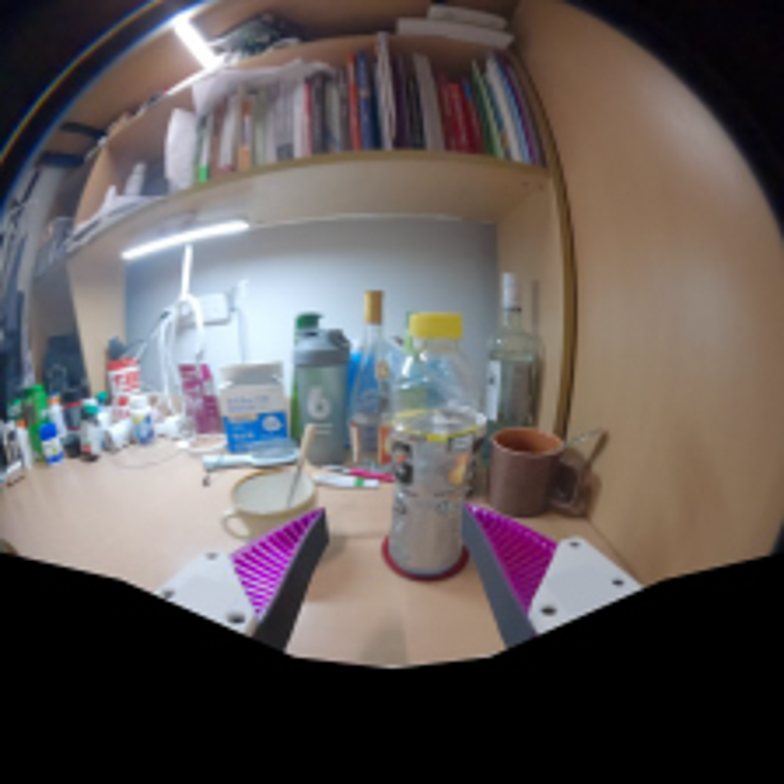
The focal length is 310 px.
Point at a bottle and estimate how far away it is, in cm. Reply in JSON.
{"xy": [432, 449], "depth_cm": 21.2}
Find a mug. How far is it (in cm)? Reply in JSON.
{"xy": [526, 470], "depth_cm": 32.4}
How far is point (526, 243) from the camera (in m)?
0.444
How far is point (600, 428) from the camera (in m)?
0.308
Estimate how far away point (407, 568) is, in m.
0.260
